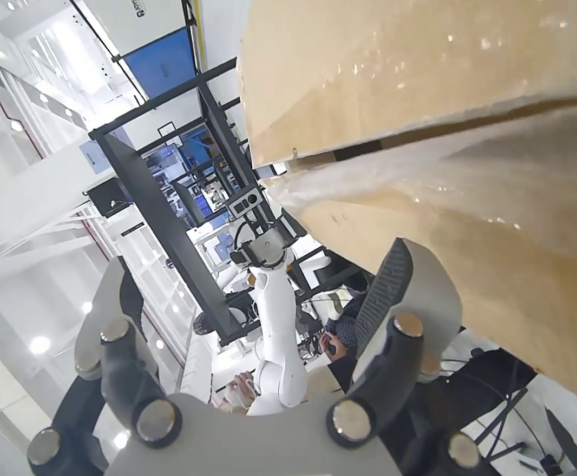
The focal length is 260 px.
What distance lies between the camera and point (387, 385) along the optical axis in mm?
64

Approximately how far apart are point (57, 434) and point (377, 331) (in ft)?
0.288

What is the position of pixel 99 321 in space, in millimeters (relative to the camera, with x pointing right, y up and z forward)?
(-63, -28, 80)

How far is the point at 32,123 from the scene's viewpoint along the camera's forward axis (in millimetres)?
3845

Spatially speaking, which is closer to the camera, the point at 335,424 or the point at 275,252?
the point at 335,424

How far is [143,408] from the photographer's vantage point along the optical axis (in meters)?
0.059

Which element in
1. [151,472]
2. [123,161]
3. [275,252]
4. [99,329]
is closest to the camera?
[151,472]

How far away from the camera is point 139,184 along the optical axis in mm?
776

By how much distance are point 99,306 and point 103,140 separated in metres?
0.808

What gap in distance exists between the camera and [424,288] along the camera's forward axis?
0.080 meters

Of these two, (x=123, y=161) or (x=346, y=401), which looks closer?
(x=346, y=401)

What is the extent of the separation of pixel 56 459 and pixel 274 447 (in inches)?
2.03

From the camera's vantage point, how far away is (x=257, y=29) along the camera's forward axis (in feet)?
0.585

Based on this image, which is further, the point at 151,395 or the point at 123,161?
the point at 123,161

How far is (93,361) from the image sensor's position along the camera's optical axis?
71 millimetres

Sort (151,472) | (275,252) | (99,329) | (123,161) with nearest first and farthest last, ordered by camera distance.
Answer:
(151,472) → (99,329) → (275,252) → (123,161)

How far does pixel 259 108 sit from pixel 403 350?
8.63 inches

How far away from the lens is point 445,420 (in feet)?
0.238

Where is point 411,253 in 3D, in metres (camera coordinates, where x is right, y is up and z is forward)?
(0.039, -0.006, 0.088)

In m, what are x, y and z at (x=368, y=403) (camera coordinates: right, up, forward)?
(0.018, -0.038, 0.061)

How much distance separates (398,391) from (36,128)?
607.2 centimetres

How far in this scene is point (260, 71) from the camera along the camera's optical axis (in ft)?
0.647
